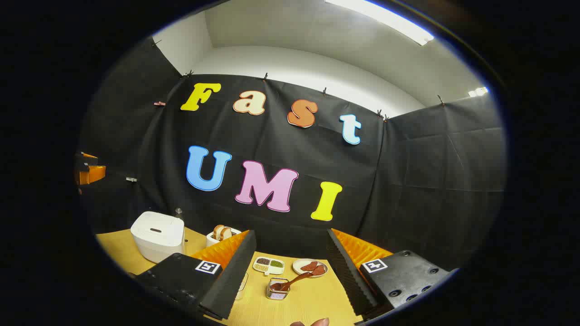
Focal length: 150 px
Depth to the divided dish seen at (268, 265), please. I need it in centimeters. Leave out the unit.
61

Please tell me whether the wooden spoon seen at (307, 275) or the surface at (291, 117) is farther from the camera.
surface at (291, 117)

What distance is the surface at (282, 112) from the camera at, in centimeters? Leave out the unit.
105

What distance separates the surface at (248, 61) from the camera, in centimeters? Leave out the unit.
101

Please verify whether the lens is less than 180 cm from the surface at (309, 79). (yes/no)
Yes

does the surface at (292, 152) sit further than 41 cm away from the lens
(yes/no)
Yes

